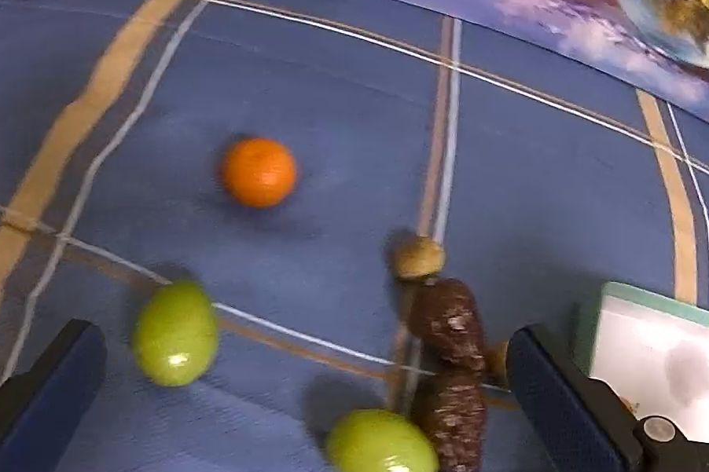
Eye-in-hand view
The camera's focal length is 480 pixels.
Prompt: Explaining to a person looking back at the camera: is the orange at column 261, row 170 on their left or right relative to the small tan round fruit at column 418, row 258?
Response: right

Prompt: Pushing the small tan round fruit at column 418, row 258 away from the orange at column 261, row 170: right or left, camera view?
Response: right

